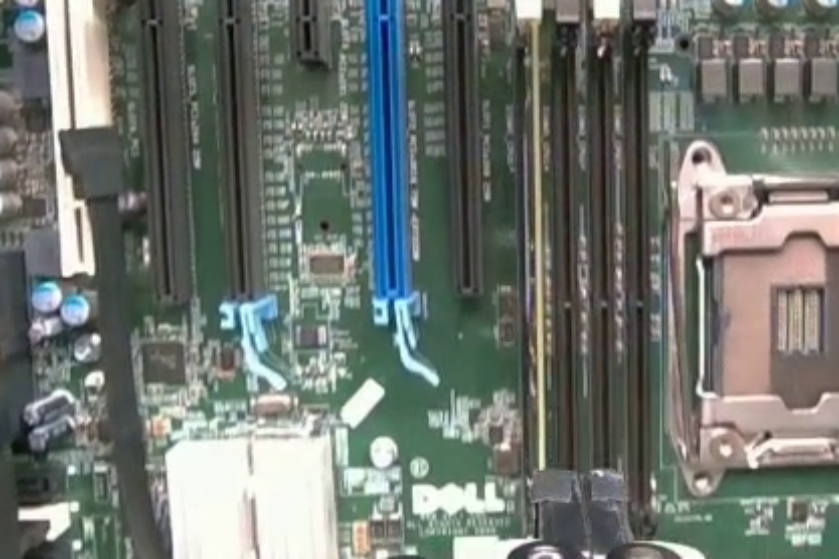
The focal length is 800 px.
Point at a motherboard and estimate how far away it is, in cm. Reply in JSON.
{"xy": [530, 123], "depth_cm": 20.0}
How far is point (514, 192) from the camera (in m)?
0.225
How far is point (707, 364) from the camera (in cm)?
22.8
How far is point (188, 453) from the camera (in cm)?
22.1
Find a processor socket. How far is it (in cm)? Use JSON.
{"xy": [797, 294], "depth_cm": 22.8}
